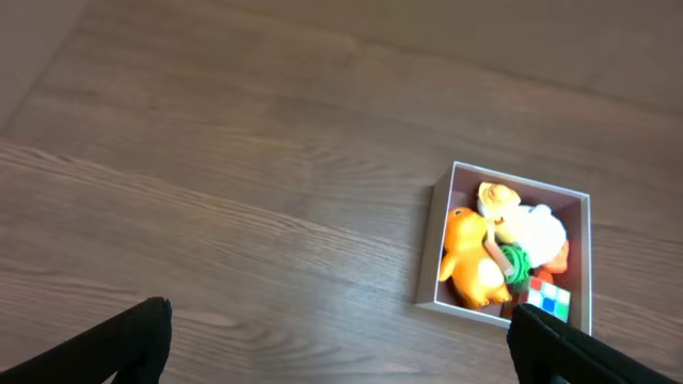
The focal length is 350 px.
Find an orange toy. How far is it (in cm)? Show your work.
Position in the image: (467, 265)
Endpoints: (449, 211), (481, 306)
Apparent size = sqrt((481 - 449)^2 + (306 - 211)^2) = 100 px
Real size ≈ 13.0 cm
Depth = focal length * real size / apparent size = 350 * 13.0 / 100 = 45.5 cm
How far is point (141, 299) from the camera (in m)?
0.47
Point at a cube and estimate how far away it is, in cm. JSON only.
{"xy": [535, 292], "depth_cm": 45.0}
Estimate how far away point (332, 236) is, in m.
0.52
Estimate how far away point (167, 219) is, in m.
0.51
